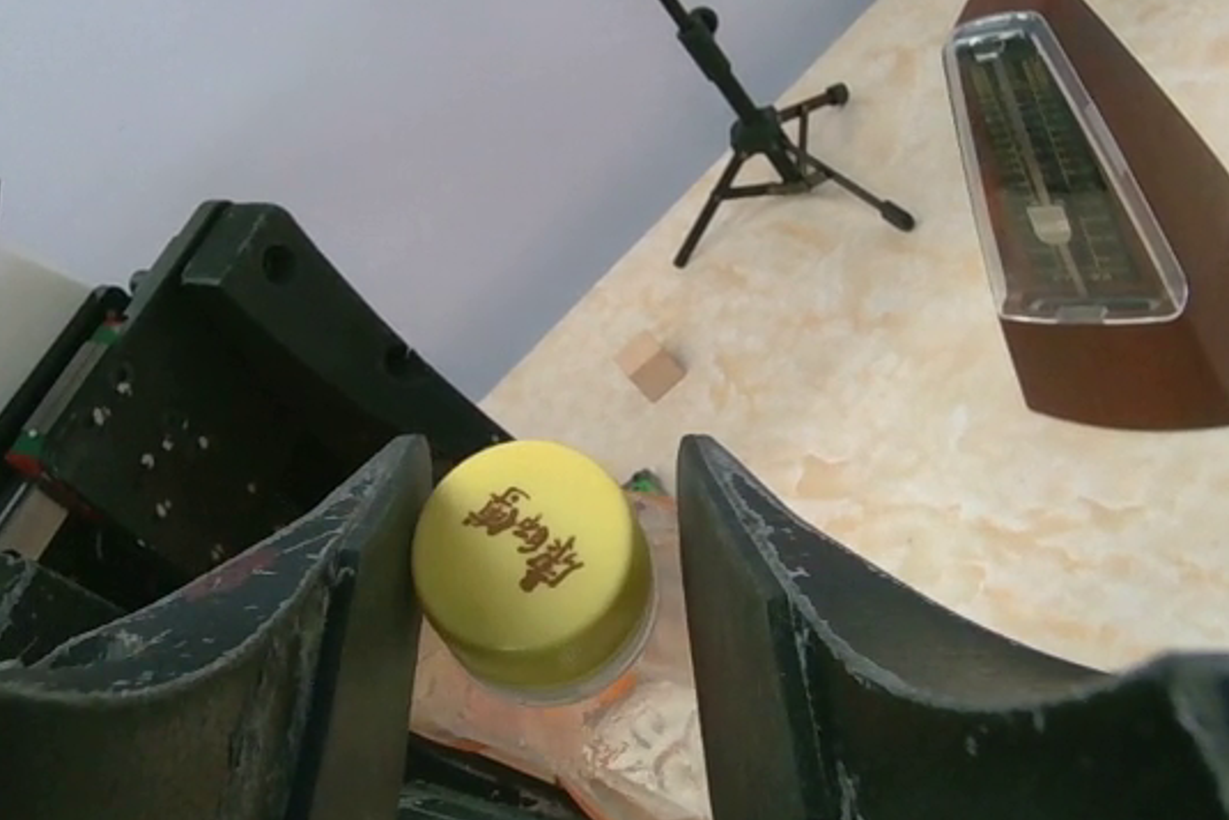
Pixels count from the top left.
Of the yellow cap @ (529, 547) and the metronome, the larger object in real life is the metronome.
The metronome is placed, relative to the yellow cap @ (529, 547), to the right in this shot.
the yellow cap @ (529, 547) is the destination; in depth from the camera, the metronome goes closer
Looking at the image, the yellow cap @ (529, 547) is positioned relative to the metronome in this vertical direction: down.
